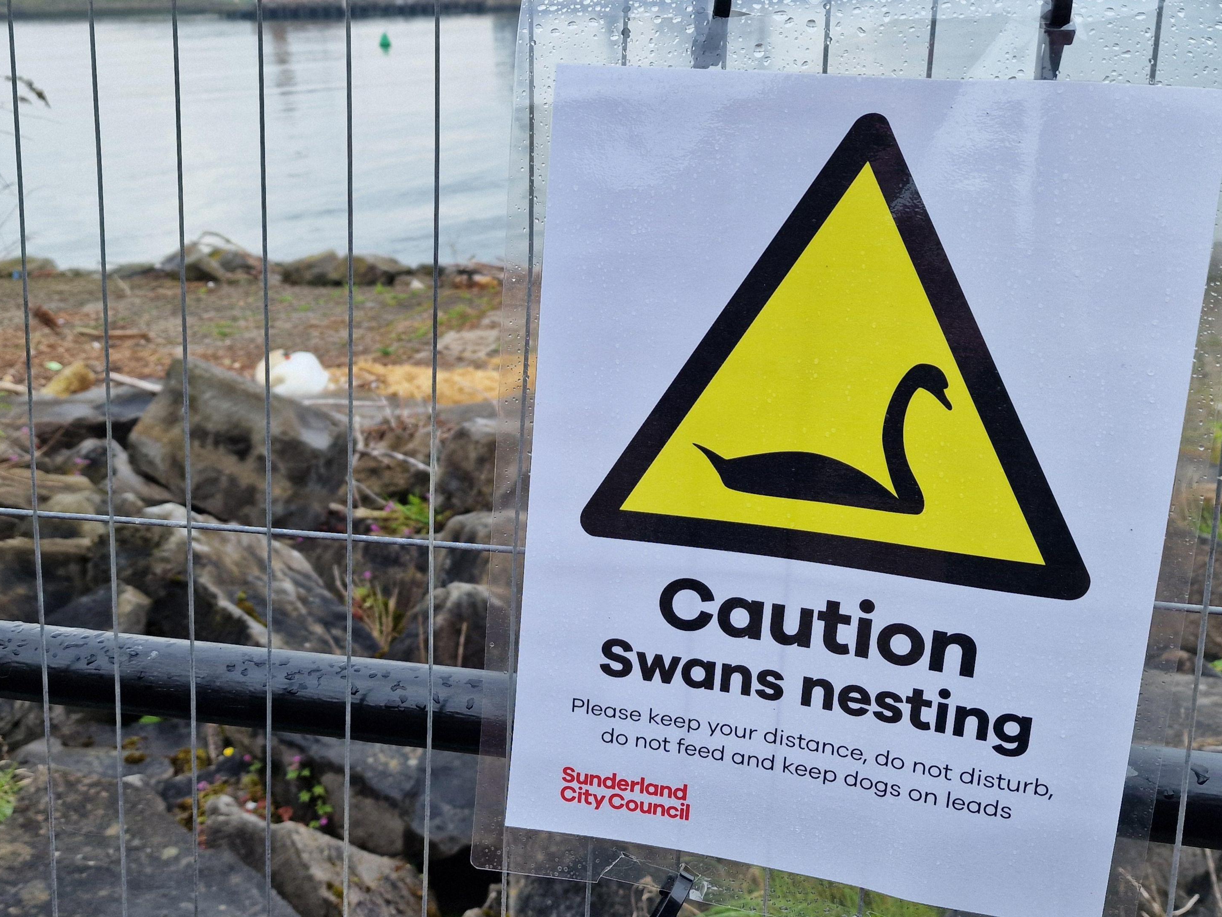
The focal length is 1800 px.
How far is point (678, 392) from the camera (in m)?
0.923
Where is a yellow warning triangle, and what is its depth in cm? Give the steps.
Position in the image: (846, 408)
Edges: (758, 261), (964, 584)
Size in pixels = √((964 − 758)² + (584 − 261)²) = 383 px
True size ≈ 19.2 cm
Distance = focal length × true size / size in pixels = 1800 × 19.2 / 383 = 90.2 cm
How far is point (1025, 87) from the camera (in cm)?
87.7
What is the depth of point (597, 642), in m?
0.949
